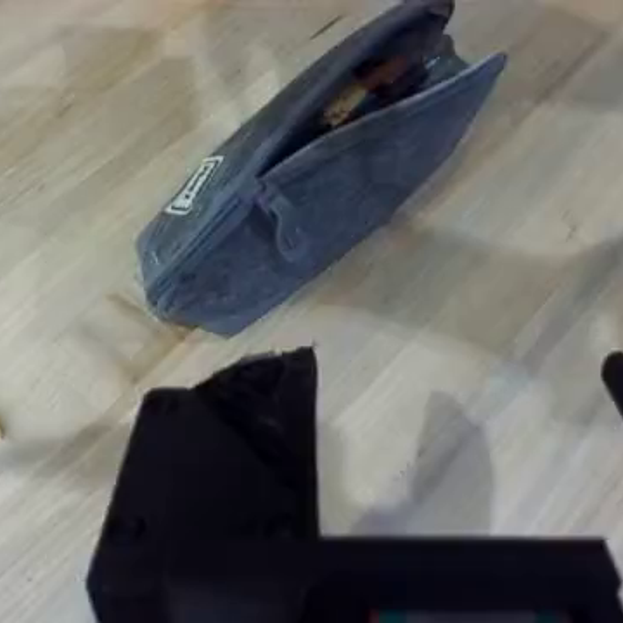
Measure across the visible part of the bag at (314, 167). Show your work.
True size ≈ 8.9 cm
Edges: (263, 109), (371, 230)
Apparent size = √((371 − 263)² + (230 − 109)²) = 162 px
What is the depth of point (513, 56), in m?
0.442
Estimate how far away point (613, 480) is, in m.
0.380
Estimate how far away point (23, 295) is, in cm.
33.6
